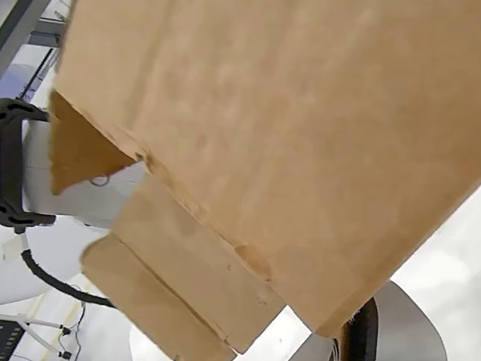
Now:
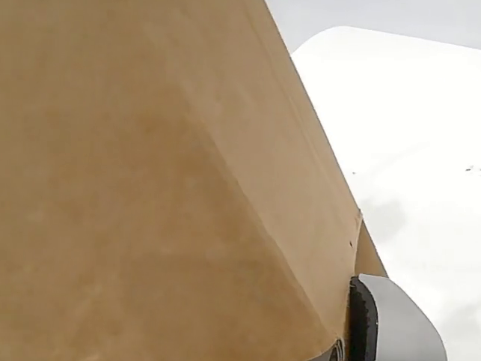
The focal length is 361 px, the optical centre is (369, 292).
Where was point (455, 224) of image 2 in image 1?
out of view
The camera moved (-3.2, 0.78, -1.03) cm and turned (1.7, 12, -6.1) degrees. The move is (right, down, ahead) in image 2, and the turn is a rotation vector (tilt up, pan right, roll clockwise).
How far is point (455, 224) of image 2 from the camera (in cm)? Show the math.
In image 1: out of view, so can't triangulate
Depth ≈ 28.9 cm
